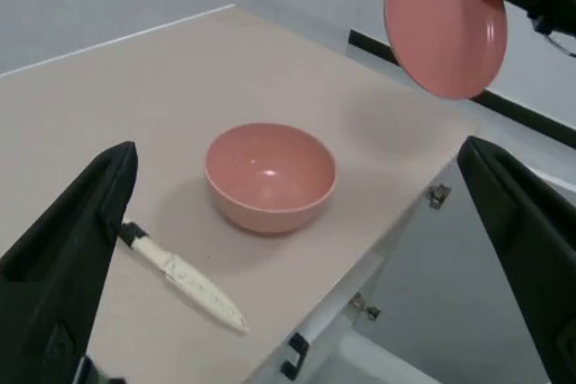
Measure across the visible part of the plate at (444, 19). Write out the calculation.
Real span ≈ 14.7 cm
Opposite edges: (385, 19), (506, 19)
Span in pixels = 506 − 385 = 121 px
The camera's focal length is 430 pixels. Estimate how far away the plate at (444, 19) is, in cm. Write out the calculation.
Depth = focal length × real span / span in pixels = 430 × 14.7 / 121 = 52.2 cm
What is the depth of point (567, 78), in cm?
167.7
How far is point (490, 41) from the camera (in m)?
0.496
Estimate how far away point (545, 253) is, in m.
0.087
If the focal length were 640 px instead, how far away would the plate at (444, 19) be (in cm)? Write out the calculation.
Depth = focal length × real span / span in pixels = 640 × 14.7 / 121 = 77.8 cm
